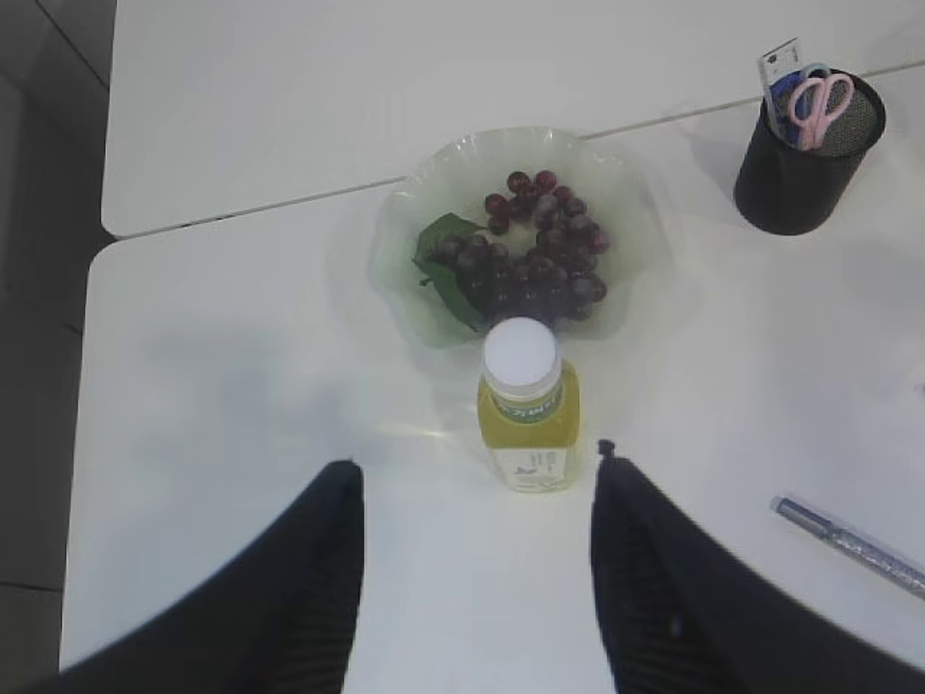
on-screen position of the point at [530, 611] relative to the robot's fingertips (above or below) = below
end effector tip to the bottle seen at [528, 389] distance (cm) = 23.6
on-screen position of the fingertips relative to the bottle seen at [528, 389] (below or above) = below
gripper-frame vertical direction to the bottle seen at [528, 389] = down
